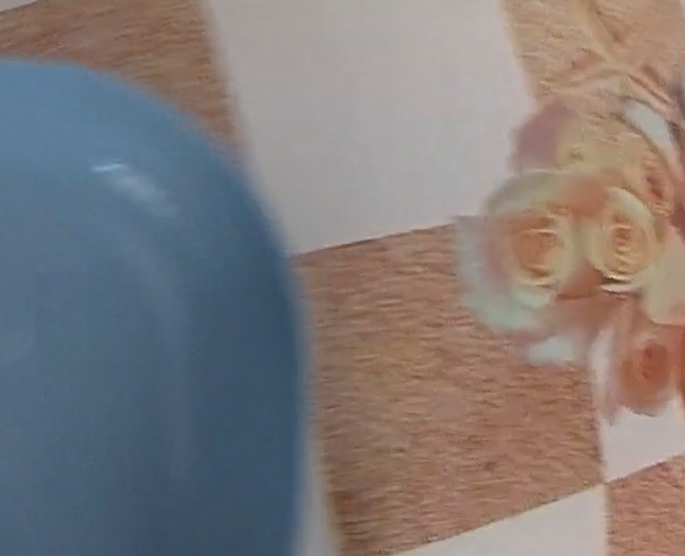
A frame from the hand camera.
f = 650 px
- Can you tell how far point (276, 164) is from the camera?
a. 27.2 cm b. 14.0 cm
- b. 14.0 cm
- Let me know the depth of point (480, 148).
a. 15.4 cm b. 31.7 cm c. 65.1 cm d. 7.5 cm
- a. 15.4 cm
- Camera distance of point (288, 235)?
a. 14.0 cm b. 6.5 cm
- a. 14.0 cm
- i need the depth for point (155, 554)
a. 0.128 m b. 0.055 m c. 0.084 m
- a. 0.128 m
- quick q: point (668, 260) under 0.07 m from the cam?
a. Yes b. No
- b. No
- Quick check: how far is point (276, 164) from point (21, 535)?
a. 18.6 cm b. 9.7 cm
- b. 9.7 cm
